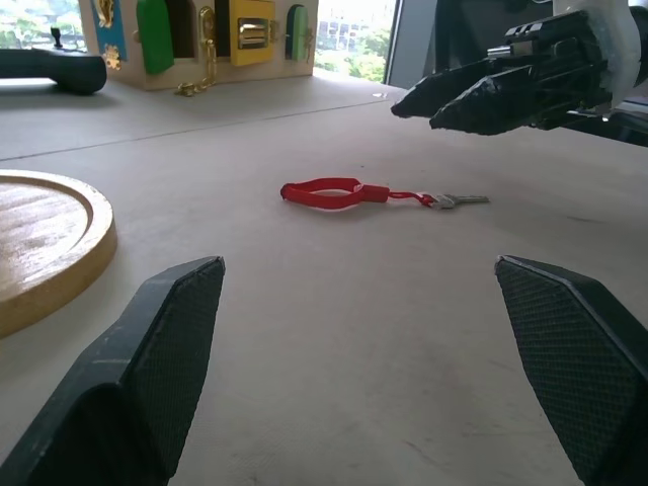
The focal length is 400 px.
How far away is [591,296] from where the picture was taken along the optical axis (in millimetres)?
72

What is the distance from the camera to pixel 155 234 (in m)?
0.193

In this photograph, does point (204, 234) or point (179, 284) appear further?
point (204, 234)

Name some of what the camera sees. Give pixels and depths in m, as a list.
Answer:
- keychain [325,193]: 0.251 m

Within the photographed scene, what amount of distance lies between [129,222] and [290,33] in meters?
0.487

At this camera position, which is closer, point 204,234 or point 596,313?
point 596,313

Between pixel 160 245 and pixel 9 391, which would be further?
pixel 160 245

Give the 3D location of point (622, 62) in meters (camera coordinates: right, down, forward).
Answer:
(0.164, -0.100, 0.216)

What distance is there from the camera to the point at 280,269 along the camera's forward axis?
0.179 metres

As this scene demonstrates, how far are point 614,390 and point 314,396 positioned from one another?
0.082 metres

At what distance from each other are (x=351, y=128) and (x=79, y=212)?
0.933 feet

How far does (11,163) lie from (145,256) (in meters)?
0.143

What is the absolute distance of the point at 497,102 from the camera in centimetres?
22.3

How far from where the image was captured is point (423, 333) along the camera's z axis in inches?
6.02

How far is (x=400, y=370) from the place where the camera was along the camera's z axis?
136 millimetres

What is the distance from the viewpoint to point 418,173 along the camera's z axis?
30.8cm

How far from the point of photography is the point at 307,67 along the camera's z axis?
0.650m

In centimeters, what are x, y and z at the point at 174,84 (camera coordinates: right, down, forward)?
(-17.6, -18.9, 46.8)
